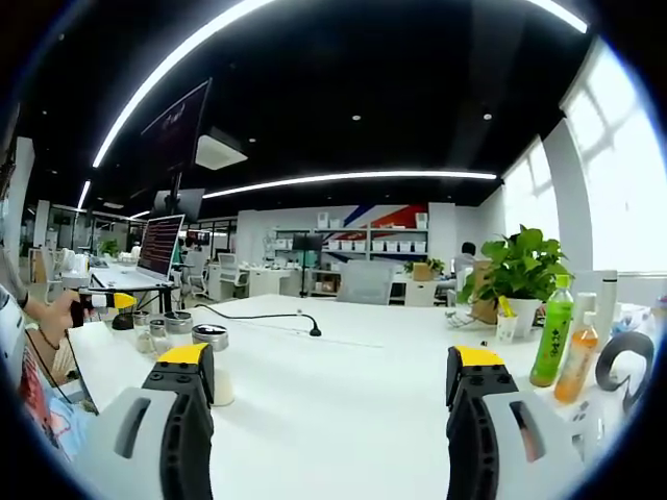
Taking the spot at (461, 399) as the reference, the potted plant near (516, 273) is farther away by 42cm.
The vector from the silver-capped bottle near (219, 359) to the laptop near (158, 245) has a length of 67cm.
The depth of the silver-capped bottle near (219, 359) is 25cm.
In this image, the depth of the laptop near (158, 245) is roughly 65cm.
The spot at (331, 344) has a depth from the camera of 56cm.
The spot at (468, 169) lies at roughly 319cm from the camera.
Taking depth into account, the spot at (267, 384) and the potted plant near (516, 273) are 70cm apart.
